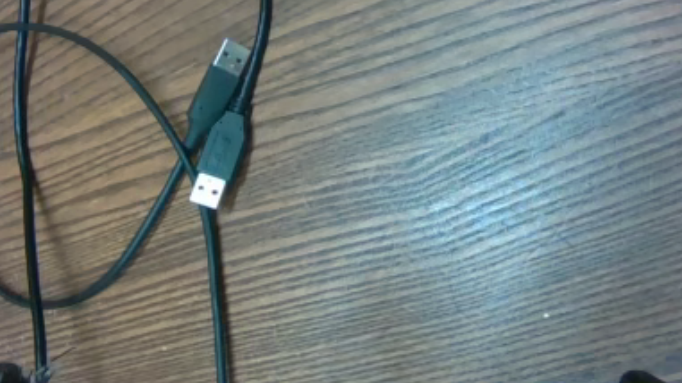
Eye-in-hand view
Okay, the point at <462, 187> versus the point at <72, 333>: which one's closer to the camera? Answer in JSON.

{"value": "point at <462, 187>"}

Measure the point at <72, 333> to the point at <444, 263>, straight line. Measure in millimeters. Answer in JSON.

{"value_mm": 177}

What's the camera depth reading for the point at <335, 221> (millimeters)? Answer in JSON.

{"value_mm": 235}

